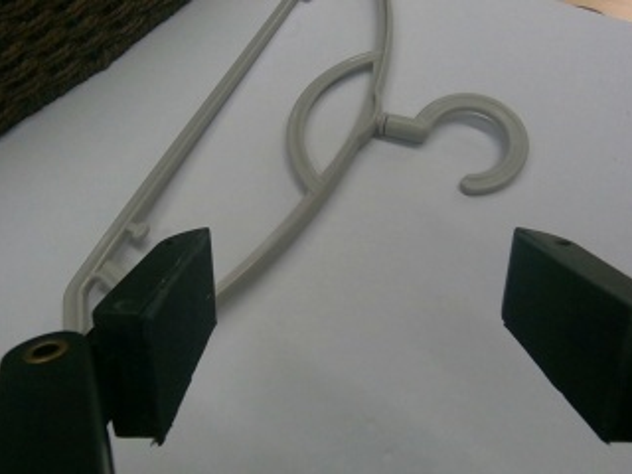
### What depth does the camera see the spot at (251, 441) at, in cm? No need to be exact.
It's 18 centimeters away.

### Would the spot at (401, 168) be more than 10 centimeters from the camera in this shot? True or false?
true

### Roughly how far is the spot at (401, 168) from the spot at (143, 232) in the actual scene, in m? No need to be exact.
About 0.15 meters, straight-line.

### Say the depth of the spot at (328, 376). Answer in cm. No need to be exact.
It's about 19 centimeters away.

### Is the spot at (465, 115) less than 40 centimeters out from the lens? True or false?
true

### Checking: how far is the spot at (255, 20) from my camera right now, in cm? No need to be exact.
About 32 centimeters.

